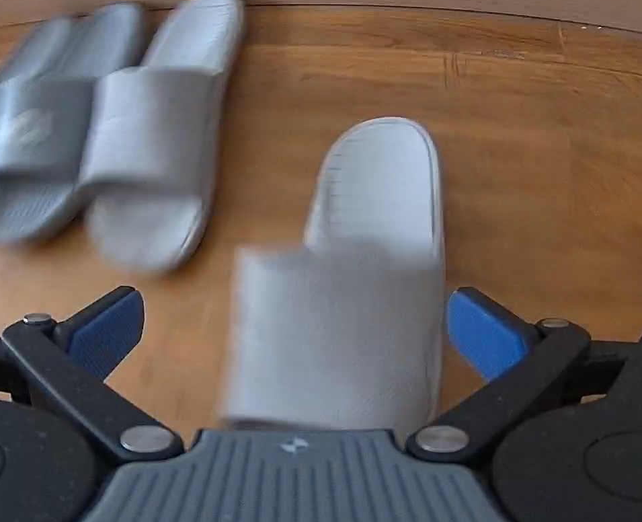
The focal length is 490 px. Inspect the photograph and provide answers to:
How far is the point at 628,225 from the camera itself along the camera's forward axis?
265 millimetres

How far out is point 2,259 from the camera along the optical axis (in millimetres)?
363

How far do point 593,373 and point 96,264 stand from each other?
0.333m

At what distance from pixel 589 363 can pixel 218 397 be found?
237 millimetres

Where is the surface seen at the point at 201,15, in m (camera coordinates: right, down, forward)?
(-0.102, -0.209, 0.384)

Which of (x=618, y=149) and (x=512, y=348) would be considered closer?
(x=512, y=348)

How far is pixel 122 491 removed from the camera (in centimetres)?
5.0

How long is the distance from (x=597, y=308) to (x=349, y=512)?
255 mm

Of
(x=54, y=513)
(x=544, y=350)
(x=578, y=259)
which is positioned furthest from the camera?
(x=578, y=259)

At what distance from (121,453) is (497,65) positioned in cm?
34.8

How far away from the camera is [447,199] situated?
0.983 feet

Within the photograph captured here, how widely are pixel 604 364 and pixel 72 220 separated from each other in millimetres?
373

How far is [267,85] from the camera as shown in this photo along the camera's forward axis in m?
0.364

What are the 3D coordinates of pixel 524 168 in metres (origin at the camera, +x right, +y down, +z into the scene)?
(0.129, -0.055, 0.294)

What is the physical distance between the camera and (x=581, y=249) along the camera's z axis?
10.56 inches

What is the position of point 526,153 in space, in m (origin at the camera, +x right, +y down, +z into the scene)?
(0.133, -0.065, 0.297)

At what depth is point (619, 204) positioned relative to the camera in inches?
10.66

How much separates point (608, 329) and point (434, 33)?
0.248 meters

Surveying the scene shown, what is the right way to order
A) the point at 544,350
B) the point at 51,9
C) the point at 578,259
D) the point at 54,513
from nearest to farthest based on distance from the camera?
the point at 54,513 → the point at 544,350 → the point at 578,259 → the point at 51,9

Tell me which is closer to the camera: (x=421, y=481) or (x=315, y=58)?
(x=421, y=481)

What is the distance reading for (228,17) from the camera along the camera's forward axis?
372 mm

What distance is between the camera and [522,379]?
3.00 inches

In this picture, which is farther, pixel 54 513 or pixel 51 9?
pixel 51 9
